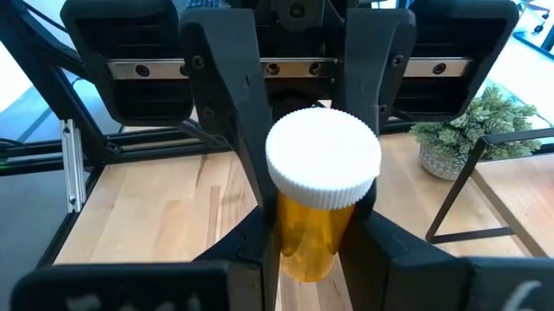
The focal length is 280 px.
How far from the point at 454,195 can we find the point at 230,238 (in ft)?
1.014

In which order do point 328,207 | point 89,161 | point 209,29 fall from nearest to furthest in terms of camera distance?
point 328,207 → point 209,29 → point 89,161

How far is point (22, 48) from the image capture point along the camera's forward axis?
38.0 centimetres

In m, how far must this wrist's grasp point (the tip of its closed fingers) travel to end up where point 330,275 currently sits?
0.282

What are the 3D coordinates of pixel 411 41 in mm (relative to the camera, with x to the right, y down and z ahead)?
(55, -49, 119)

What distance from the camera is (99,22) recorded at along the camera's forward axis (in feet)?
0.384

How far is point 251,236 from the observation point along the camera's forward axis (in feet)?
0.228

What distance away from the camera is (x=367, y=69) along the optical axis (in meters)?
0.109

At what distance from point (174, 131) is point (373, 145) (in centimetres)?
55.2

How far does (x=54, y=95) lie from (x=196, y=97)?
440 millimetres

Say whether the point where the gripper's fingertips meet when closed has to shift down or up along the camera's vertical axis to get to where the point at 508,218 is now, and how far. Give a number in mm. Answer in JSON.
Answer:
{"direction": "down", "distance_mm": 35}

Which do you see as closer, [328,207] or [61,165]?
[328,207]

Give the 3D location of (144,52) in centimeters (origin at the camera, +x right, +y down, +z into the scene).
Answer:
(-6.4, -4.8, 12.9)

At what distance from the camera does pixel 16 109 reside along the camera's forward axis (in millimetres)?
2281

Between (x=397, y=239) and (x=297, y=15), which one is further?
(x=297, y=15)

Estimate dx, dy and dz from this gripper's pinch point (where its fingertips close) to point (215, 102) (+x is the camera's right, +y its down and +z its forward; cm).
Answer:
(-4.2, -4.3, 2.1)

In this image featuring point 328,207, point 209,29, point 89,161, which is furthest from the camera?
point 89,161

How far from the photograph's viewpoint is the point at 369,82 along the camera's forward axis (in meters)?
0.107

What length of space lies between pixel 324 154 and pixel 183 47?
0.085 meters

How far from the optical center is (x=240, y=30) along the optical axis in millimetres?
109

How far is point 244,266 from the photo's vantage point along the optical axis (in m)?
0.053

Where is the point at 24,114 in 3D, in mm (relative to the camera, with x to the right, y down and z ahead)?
(-2046, -328, 2201)

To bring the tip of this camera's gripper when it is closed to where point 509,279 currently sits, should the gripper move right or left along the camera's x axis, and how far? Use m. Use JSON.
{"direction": "right", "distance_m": 0.019}

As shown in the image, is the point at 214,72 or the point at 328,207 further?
the point at 214,72

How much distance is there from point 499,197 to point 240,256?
27.2cm

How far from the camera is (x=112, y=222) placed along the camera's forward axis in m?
0.436

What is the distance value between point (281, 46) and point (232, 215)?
0.342 metres
